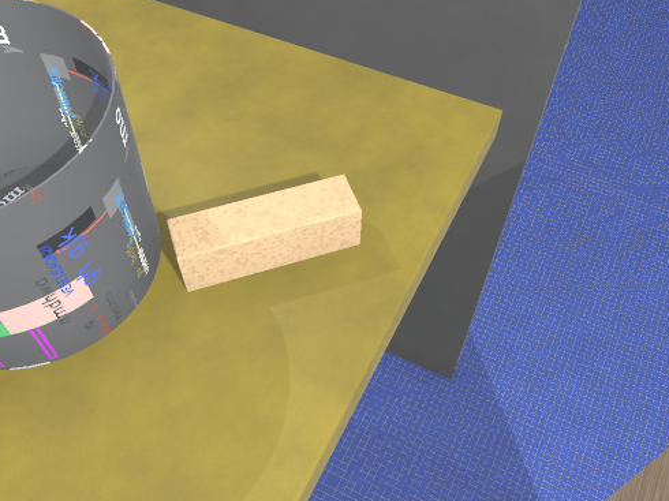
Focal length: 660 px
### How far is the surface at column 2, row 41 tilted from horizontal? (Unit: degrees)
88°

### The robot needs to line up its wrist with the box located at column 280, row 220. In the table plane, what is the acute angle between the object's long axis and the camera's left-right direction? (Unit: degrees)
19°

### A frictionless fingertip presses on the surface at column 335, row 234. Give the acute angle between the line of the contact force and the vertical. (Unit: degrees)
90°

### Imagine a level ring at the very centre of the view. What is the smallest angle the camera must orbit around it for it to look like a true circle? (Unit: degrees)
37°

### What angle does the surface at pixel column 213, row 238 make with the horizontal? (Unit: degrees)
0°

